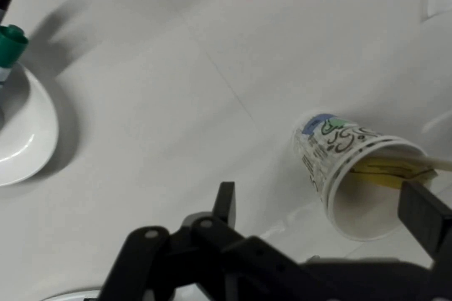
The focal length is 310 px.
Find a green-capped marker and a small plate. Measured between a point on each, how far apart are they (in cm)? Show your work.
Green-capped marker: pixel (9, 40), depth ≈ 20.7 cm
Small plate: pixel (24, 121), depth ≈ 25.6 cm
Gap in the image plane ≈ 5.7 cm
Depth gap = 25.6 - 20.7 = 4.9 cm
Straight-line distance = sqrt(gap in the image plane^2 + depth gap^2) = sqrt(5.7^2 + 4.9^2) = 7.5 cm
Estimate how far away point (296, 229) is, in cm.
39.7
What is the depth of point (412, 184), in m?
0.15
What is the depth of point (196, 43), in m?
0.27
